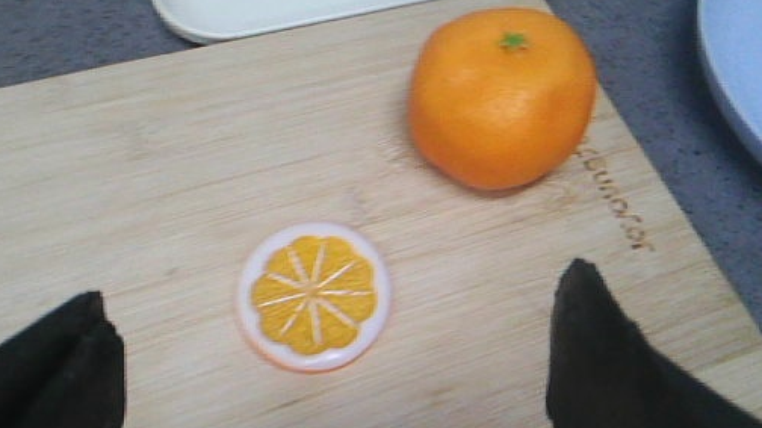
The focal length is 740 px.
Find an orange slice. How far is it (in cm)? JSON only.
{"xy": [315, 285], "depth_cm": 27.6}
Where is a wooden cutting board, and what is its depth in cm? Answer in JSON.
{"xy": [130, 182], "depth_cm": 29.6}
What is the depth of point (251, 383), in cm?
25.7
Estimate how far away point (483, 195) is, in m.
0.31
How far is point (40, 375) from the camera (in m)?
0.09
